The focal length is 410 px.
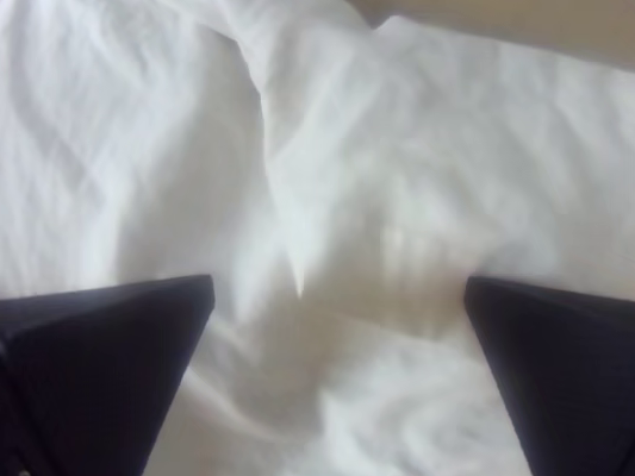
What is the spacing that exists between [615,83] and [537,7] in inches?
2.71

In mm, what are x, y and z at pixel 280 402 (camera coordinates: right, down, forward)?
(-15, 66, 155)

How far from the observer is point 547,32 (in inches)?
6.94

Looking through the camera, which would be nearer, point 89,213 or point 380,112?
point 380,112

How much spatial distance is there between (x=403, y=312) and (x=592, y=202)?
0.077 metres

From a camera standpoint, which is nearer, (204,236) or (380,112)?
(380,112)

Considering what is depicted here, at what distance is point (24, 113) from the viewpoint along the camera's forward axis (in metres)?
0.195

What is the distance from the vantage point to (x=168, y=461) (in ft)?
0.473

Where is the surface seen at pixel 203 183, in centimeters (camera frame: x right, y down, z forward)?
(-4.8, -2.2, 16.7)

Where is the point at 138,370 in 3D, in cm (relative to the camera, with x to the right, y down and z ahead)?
(-3.7, 2.8, 7.6)

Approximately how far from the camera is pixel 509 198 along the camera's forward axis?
0.117 meters

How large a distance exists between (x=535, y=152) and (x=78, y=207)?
0.206 meters

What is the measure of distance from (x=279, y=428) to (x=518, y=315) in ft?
0.371

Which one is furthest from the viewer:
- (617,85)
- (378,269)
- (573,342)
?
(617,85)

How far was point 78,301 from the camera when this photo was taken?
0.067 m

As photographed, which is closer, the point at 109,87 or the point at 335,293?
the point at 335,293

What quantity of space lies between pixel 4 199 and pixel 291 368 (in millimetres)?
189

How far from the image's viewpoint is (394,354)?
0.507 ft

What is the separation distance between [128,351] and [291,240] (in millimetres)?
69

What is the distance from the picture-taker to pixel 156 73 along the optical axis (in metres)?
0.184

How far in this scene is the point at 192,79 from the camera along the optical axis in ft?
0.585

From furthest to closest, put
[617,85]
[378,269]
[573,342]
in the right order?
[617,85]
[378,269]
[573,342]

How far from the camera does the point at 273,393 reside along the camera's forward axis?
154mm
